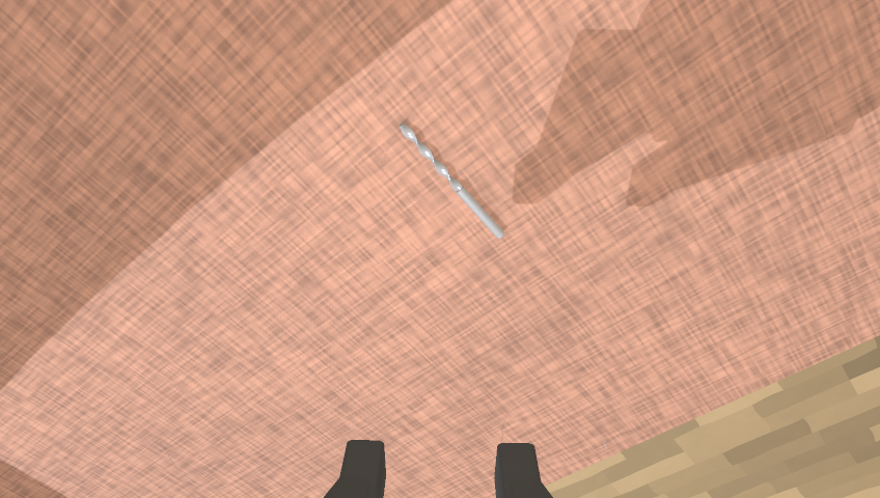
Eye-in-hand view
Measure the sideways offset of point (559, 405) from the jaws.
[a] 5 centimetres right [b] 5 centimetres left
a
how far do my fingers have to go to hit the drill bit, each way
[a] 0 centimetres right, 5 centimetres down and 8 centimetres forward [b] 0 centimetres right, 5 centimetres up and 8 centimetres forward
b
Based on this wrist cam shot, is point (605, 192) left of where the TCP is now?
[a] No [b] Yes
a
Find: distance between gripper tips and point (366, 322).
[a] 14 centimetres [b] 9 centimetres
b
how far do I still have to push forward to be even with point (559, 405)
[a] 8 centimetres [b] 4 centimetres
a
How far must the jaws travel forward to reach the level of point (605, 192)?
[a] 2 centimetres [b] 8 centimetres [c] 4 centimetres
b
